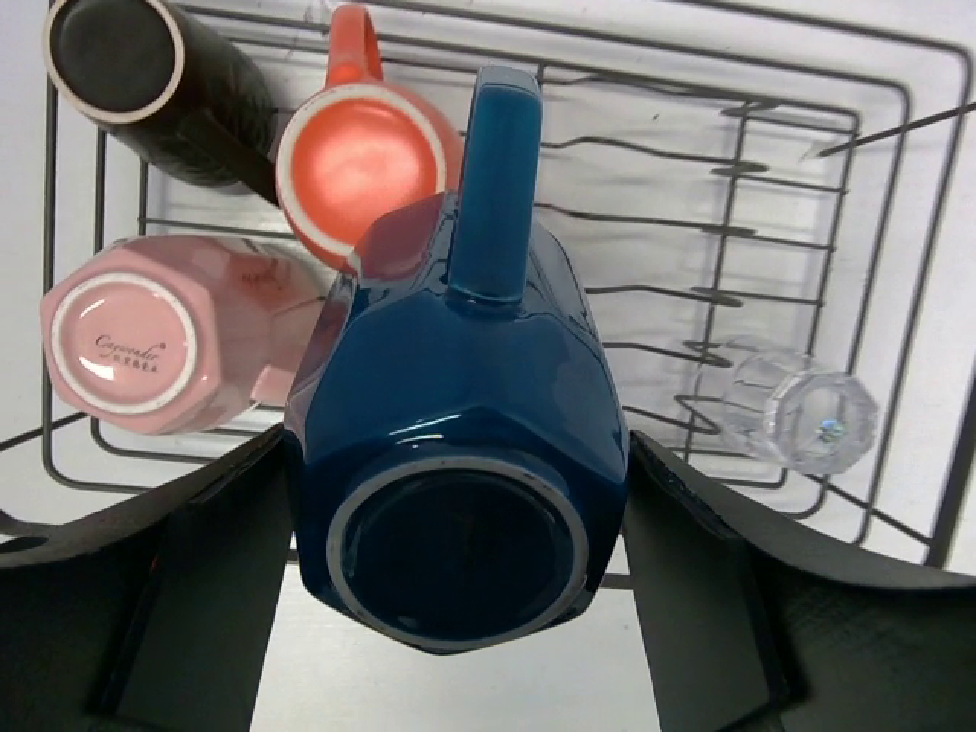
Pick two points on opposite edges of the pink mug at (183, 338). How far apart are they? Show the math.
Physical size ≈ 7.0 cm
Endpoints: (183, 235), (183, 432)
Apparent size = 432 - 235 = 197 px
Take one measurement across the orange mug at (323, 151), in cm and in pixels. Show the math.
Physical size ≈ 5.5 cm
Endpoints: (276, 187), (407, 90)
Apparent size = sqrt((407 - 276)^2 + (187 - 90)^2) = 163 px
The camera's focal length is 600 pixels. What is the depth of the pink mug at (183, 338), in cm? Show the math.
Distance = focal length * physical size / apparent size = 600 * 7.0 / 197 = 21.3 cm
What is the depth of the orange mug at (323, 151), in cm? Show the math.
Distance = focal length * physical size / apparent size = 600 * 5.5 / 163 = 20.2 cm
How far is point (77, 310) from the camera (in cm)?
19.2
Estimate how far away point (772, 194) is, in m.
0.338
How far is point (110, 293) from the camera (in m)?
0.193
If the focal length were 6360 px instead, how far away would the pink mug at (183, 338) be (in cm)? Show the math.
Distance = focal length * physical size / apparent size = 6360 * 7.0 / 197 = 226.0 cm
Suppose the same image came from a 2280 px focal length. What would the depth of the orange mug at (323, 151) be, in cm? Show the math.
Distance = focal length * physical size / apparent size = 2280 * 5.5 / 163 = 76.9 cm
